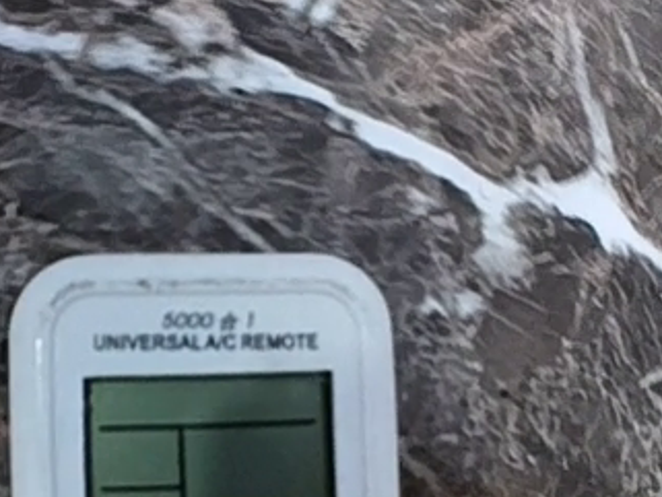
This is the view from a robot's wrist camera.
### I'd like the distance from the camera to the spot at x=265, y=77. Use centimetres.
12.0 centimetres

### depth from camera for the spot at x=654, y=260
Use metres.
0.138 metres

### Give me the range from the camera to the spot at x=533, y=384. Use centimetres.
12.2 centimetres

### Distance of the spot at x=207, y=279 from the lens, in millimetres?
90 millimetres

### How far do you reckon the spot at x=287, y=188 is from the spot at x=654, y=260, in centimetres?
7.9 centimetres

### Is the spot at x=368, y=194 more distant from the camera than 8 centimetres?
Yes

